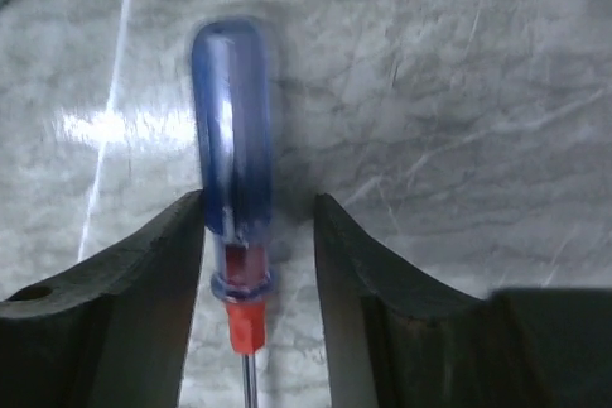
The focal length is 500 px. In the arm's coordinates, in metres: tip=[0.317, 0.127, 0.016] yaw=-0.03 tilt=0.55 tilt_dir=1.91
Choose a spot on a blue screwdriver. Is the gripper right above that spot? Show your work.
Blue screwdriver: pixel (235, 121)
Spot straight below the gripper: (257, 205)
Error right in the image ≈ -0.002 m
Error up in the image ≈ 0.030 m
Image right, in the arm's axes = (cos(yaw), sin(yaw)) = (cos(-0.03), sin(-0.03)) = (1.000, -0.030)
Image up, in the arm's axes = (-sin(yaw), cos(yaw)) = (0.030, 1.000)
Move = error right * image right + error up * image up = -0.002 * (1.000, -0.030) + 0.030 * (0.030, 1.000) = (-0.001, 0.030) m
Target = tip + move = (0.317, 0.127) + (-0.001, 0.030) = (0.316, 0.157) m
Distance to move = sqrt((-0.001)^2 + 0.030^2) = 0.030 m
Lined up (within 0.02 m)? 0.030 >= 0.02, so no
